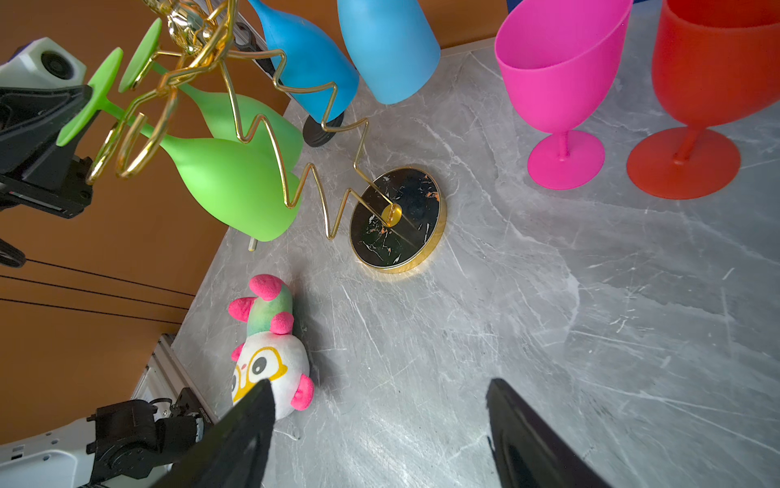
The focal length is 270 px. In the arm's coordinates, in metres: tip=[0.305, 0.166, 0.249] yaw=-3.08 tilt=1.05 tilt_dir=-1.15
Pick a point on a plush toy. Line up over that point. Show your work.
Plush toy: pixel (272, 353)
Spot straight below the gripper: (502, 387)
Error right in the image ≈ -0.272 m
Error up in the image ≈ 0.041 m
Image right, in the arm's axes = (cos(yaw), sin(yaw)) = (cos(-3.08), sin(-3.08)) = (-0.998, -0.062)
Image up, in the arm's axes = (-sin(yaw), cos(yaw)) = (0.062, -0.998)
Move = error right × image right + error up × image up = -0.272 × (-0.998, -0.062) + 0.041 × (0.062, -0.998) = (0.274, -0.024) m
Target = tip + move = (0.305, 0.166) + (0.274, -0.024) = (0.579, 0.142) m
Length of the move = √(0.274² + (-0.024)²) = 0.275 m
Already lined up (within 0.02 m)? 0.275 ≥ 0.02, so no
